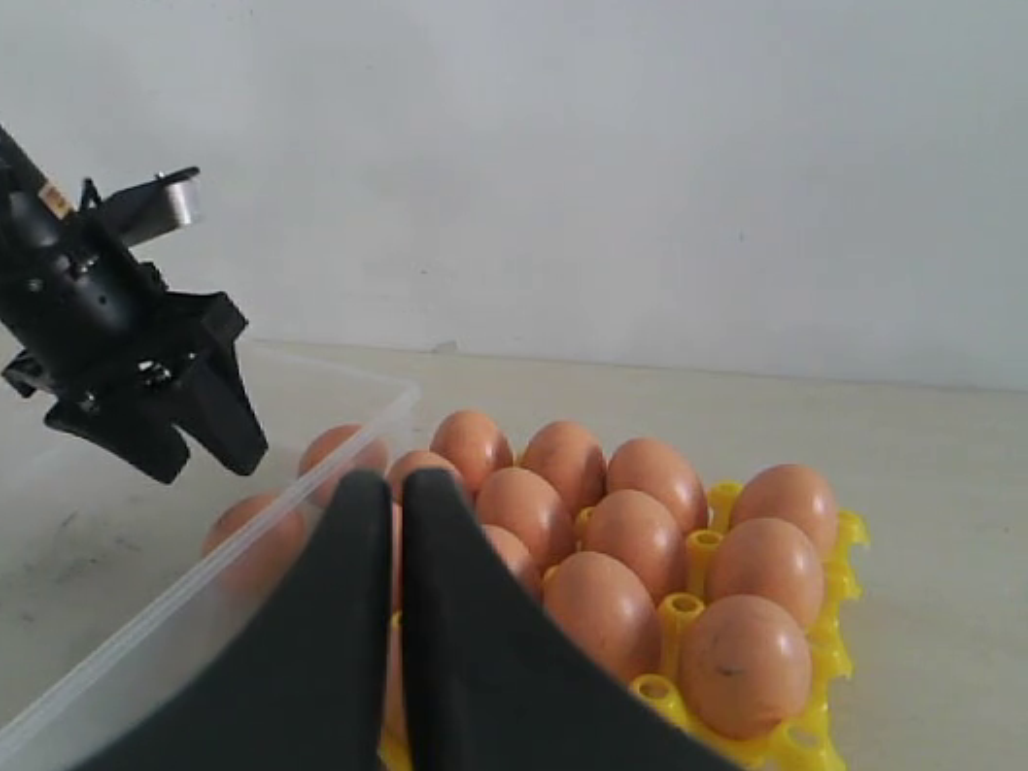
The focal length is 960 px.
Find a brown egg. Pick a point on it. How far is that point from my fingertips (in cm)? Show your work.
Where the fingertips would meet: pixel (401, 534), depth: about 12.0 cm
Brown egg: pixel (747, 669), depth: about 29.8 cm
Ahead = object depth - fingertip depth = 29.8 - 12.0 = 17.8 cm
Right of the fingertips: about 10.6 cm
Down from the fingertips: about 8.8 cm
Total distance = sqrt(ahead^2 + right^2 + down^2) = sqrt(17.8^2 + 10.6^2 + 8.8^2) = 22.5 cm
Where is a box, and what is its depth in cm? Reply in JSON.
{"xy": [4, 593], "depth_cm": 49.2}
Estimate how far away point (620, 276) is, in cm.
67.6
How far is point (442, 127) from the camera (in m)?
0.668
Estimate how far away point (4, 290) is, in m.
0.384
